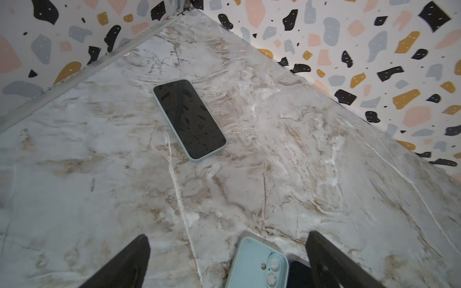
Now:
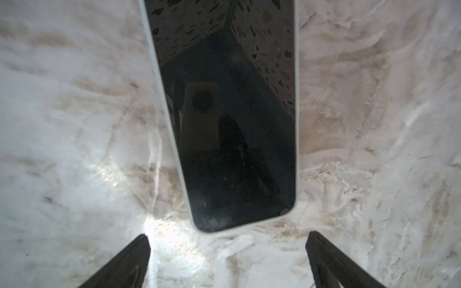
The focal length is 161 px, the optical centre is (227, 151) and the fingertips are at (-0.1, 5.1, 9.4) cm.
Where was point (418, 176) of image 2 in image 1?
[272, 124]
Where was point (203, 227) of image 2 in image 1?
[194, 157]
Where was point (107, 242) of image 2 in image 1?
[153, 182]
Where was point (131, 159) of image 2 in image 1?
[158, 143]
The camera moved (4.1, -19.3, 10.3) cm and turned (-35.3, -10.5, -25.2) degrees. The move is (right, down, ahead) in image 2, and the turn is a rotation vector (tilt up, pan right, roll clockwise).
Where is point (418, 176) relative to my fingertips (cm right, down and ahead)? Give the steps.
Same point in image 1: (272, 124)
Lens distortion: small
Without the rotation = (272, 124) rotated by (35.3, 10.5, 25.2) degrees = (366, 32)
Shift in y = 32 − 176 = -144 px
Pixels from centre = 32 − 151 = -119 px
Depth = (focal length × move down − pixels from centre × move ahead) / shift = (161 × (-19.3) − (-119) × 10.3) / (-144) = (-3107.3 − (-1225.7)) / (-144) = -1881.6 / (-144) = 13.1 cm
Right of the camera ≈ 15.5 cm
Down from the camera ≈ 1.8 cm
Offset = (right, down, depth) − fingertips = (15.5, 1.8, 13.1) − (-0.1, 5.1, 9.4) = (15.6, -3.3, 3.7) cm
Would closing now pinch that exact spot? no
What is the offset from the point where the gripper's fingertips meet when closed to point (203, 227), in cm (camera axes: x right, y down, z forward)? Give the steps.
Same point in image 1: (194, 157)
Lens distortion: small
Without the rotation = (194, 157) rotated by (35.3, 10.5, 25.2) degrees = (246, 38)
Shift in y = 38 − 227 = -189 px
Pixels from centre = 38 − 151 = -113 px
Depth = (focal length × move down − pixels from centre × move ahead) / shift = (161 × (-19.3) − (-113) × 10.3) / (-189) = (-3107.3 − (-1163.9)) / (-189) = -1943.4 / (-189) = 10.3 cm
Right of the camera ≈ -1.5 cm
Down from the camera ≈ 4.5 cm
Offset = (right, down, depth) − fingertips = (-1.5, 4.5, 10.3) − (-0.1, 5.1, 9.4) = (-1.4, -0.6, 0.9) cm
Would closing now pinch that exact spot? maybe
